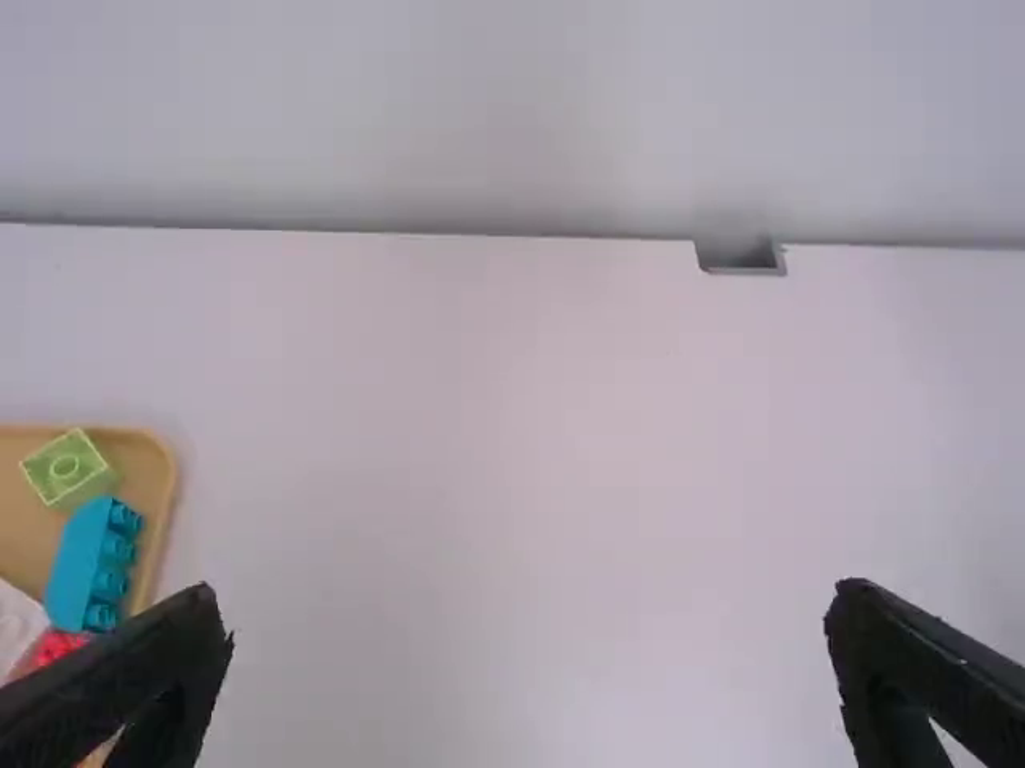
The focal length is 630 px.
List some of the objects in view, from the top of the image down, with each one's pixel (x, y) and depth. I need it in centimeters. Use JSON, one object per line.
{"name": "tan tray", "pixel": [146, 469], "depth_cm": 34.2}
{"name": "green toy block", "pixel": [68, 471], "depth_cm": 32.5}
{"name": "blue toy block", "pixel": [88, 581], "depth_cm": 28.6}

